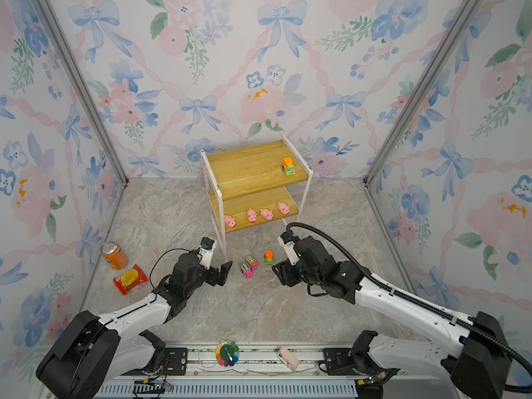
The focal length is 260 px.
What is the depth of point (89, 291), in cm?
94.1
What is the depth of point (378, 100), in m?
0.95
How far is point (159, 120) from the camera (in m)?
1.02
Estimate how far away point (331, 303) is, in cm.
86.7
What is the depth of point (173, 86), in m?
0.92
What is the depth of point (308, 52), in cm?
83.9
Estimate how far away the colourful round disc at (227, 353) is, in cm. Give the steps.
Physical size ≈ 7.4 cm
Edges: (218, 362), (236, 344)
Apparent size = sqrt((236 - 218)^2 + (362 - 344)^2) = 25 px
Distance from the camera = focal length * physical size / apparent size = 260 * 7.4 / 25 = 77.0 cm
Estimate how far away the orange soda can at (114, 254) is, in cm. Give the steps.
Physical size ≈ 11.6 cm
Edges: (103, 242), (126, 265)
Apparent size = sqrt((126 - 103)^2 + (265 - 242)^2) = 33 px
Distance from the camera = focal length * physical size / apparent size = 260 * 11.6 / 33 = 91.4 cm
